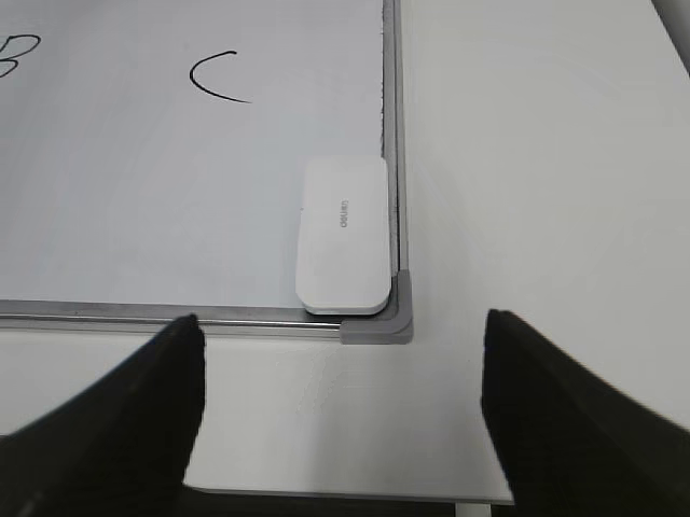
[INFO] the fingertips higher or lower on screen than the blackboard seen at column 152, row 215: lower
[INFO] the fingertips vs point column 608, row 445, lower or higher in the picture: higher
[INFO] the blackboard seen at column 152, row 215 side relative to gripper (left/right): left
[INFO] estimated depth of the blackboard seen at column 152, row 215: 40.4 cm
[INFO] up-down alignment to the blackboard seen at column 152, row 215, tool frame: 7.8 cm down
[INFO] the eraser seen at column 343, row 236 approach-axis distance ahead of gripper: 23.5 cm
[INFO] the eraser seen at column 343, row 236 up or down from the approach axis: down
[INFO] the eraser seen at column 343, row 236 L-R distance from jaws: 0.5 cm right
